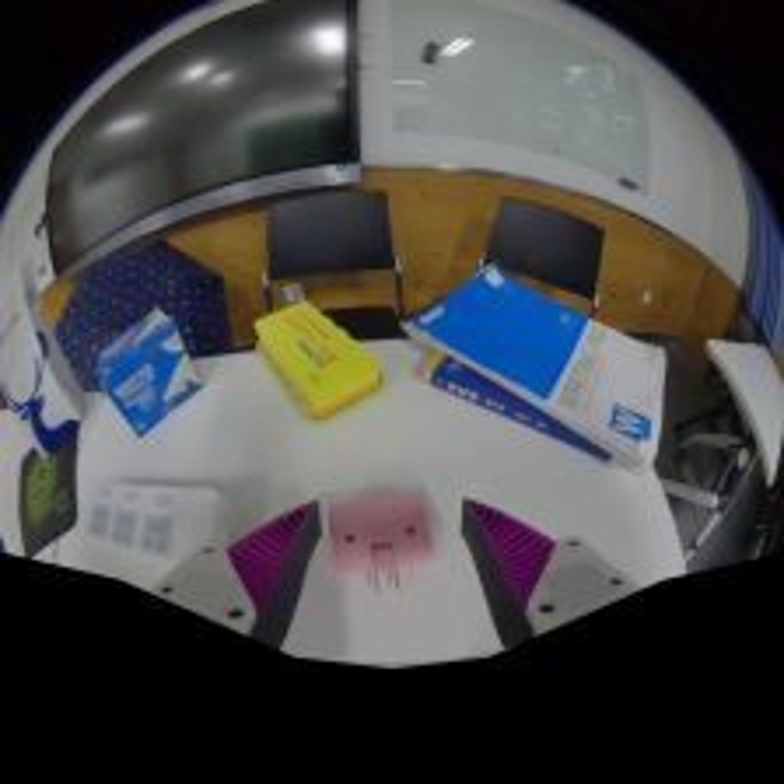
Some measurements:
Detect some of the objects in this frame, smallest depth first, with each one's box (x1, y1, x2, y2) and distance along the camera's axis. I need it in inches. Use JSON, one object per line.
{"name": "pink plug adapter", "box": [329, 494, 434, 592], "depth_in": 6.7}
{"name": "blue and white box", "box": [98, 308, 203, 438], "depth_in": 9.6}
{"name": "blue and white book", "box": [406, 266, 665, 472], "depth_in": 10.8}
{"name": "yellow case", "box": [256, 301, 382, 420], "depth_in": 11.4}
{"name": "dark blue book", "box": [424, 354, 612, 462], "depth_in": 12.1}
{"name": "black chair", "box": [480, 196, 606, 315], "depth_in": 35.3}
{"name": "black chair", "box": [262, 192, 406, 340], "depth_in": 35.8}

